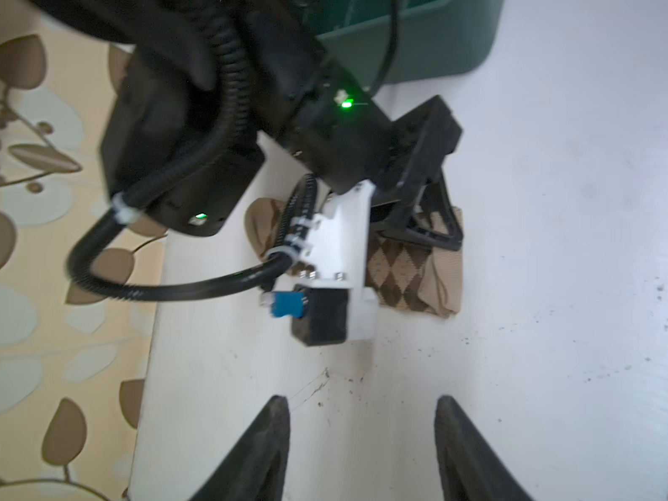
The green divided tray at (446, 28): how do the jaws need to move on all three axes to get there? Report lengths in centimeters.
6.6 cm right, then 13.4 cm up, then 19.8 cm forward
